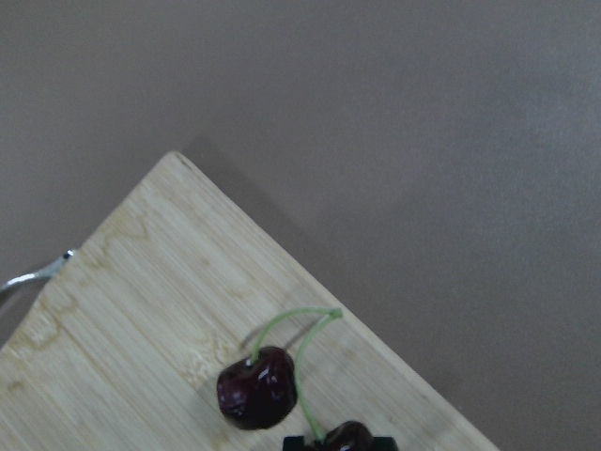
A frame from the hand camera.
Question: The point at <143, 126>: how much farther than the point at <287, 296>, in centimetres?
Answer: 3.4 cm

